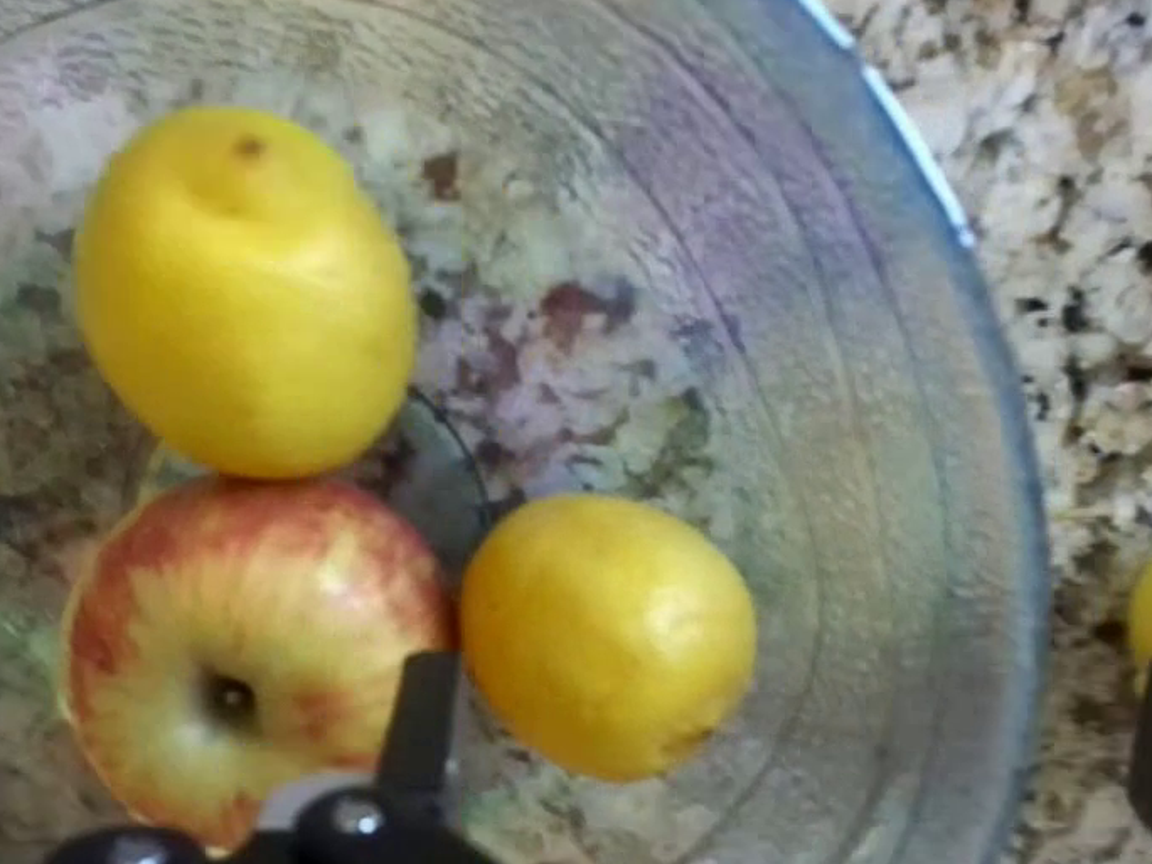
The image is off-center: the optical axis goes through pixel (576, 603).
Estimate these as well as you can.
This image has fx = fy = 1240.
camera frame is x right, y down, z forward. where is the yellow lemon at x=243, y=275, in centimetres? (-5.8, -5.6, 21.4)
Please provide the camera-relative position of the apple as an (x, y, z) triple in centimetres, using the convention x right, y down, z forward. (-6.0, 0.0, 23.3)
